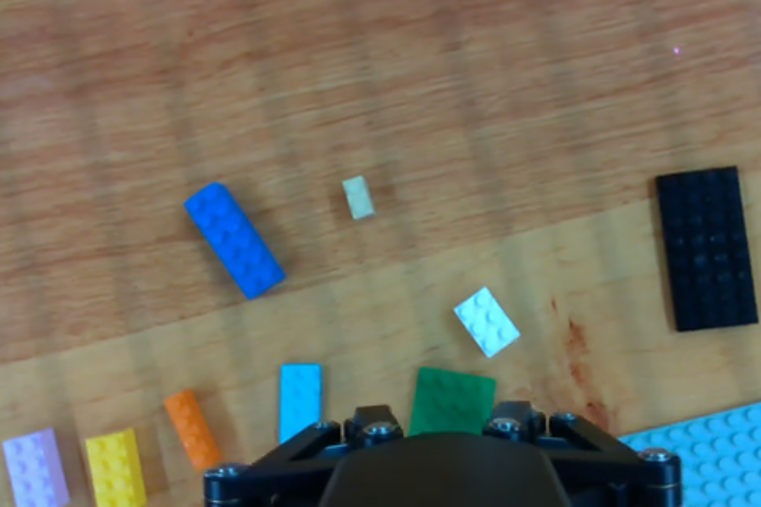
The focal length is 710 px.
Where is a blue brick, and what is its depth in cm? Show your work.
Pixel: (214, 211)
Opposite edges: (200, 190), (268, 289)
Apparent size = √((268 − 200)² + (289 − 190)²) = 120 px
Real size ≈ 4.8 cm
Distance = focal length × real size / apparent size = 710 × 4.8 / 120 = 28.4 cm
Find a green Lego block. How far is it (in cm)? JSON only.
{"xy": [453, 401], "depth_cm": 28.8}
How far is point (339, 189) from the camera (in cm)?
29.6
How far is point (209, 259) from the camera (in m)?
0.297
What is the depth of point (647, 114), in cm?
29.1
